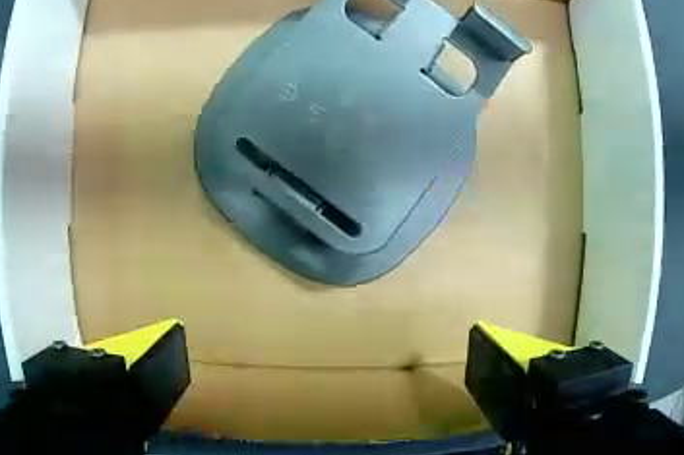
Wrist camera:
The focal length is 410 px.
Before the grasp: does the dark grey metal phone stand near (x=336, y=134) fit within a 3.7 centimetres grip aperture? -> nope
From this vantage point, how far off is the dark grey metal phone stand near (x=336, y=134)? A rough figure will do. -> 11 centimetres
